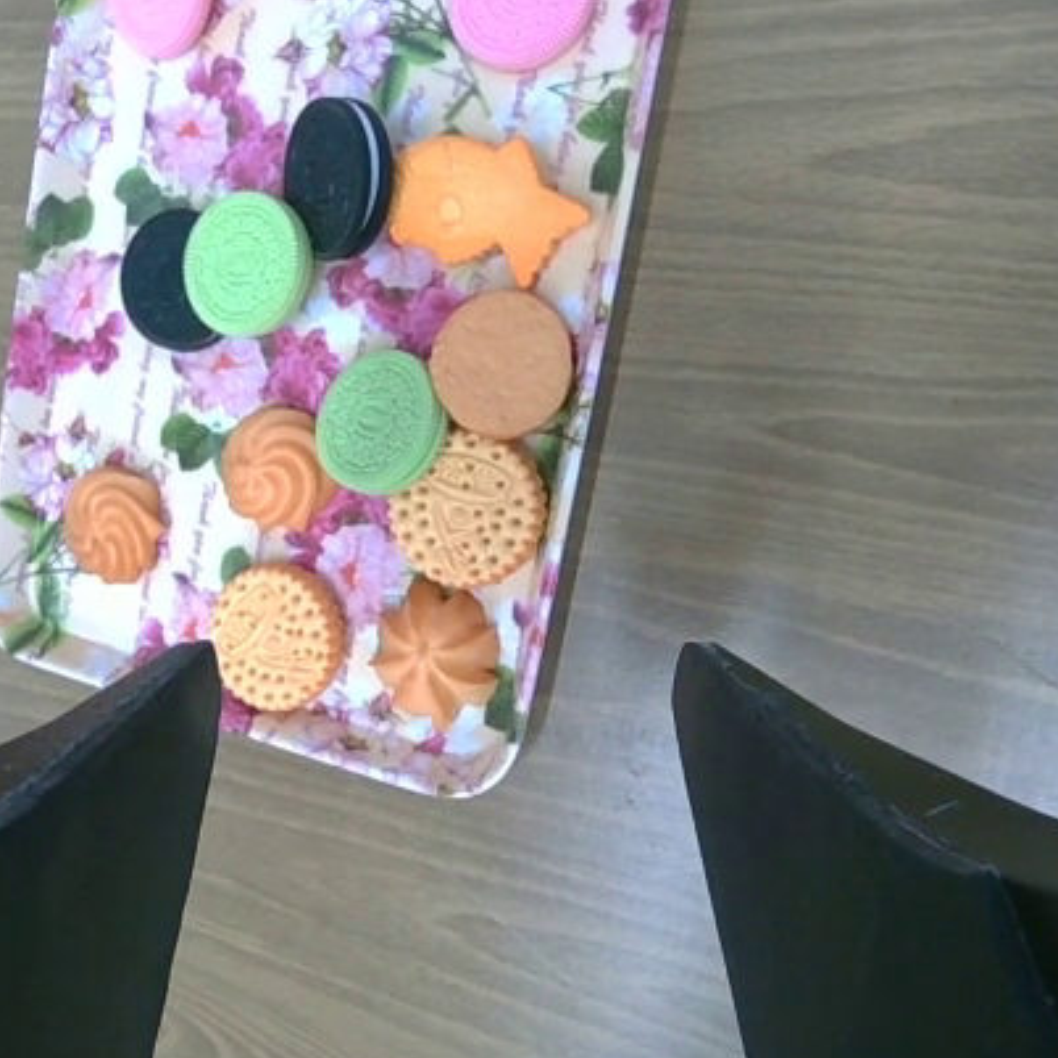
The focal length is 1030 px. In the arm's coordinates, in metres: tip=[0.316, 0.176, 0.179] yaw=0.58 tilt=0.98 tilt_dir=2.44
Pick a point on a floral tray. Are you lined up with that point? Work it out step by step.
Floral tray: pixel (330, 11)
Spot straight below the gripper: (661, 642)
Gap right in the picture ≈ -0.099 m
Gap up in the picture ≈ 0.201 m
Picture right, in the arm's axes = (cos(yaw), sin(yaw)) = (cos(0.58), sin(0.58)) = (0.836, 0.548)
Picture up, in the arm's axes = (-sin(yaw), cos(yaw)) = (-0.548, 0.836)
Move = gap right * picture right + gap up * picture up = -0.099 * (0.836, 0.548) + 0.201 * (-0.548, 0.836) = (-0.193, 0.114) m
Goal = tip + move = (0.316, 0.176) + (-0.193, 0.114) = (0.123, 0.290) m
Length of the move = sqrt((-0.193)^2 + 0.114^2) = 0.224 m
Lined up (within 0.02 m)? 0.224 >= 0.02, so no
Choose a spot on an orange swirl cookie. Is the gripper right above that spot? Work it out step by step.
Orange swirl cookie: pixel (277, 482)
Spot straight below the gripper: (661, 642)
Gap right in the picture ≈ -0.115 m
Gap up in the picture ≈ 0.050 m
Picture right, in the arm's axes = (cos(yaw), sin(yaw)) = (cos(0.58), sin(0.58)) = (0.836, 0.548)
Picture up, in the arm's axes = (-sin(yaw), cos(yaw)) = (-0.548, 0.836)
Move = gap right * picture right + gap up * picture up = -0.115 * (0.836, 0.548) + 0.050 * (-0.548, 0.836) = (-0.124, -0.021) m
Goal = tip + move = (0.316, 0.176) + (-0.124, -0.021) = (0.192, 0.155) m
Length of the move = sqrt((-0.124)^2 + (-0.021)^2) = 0.126 m
Lined up (within 0.02 m)? 0.126 >= 0.02, so no
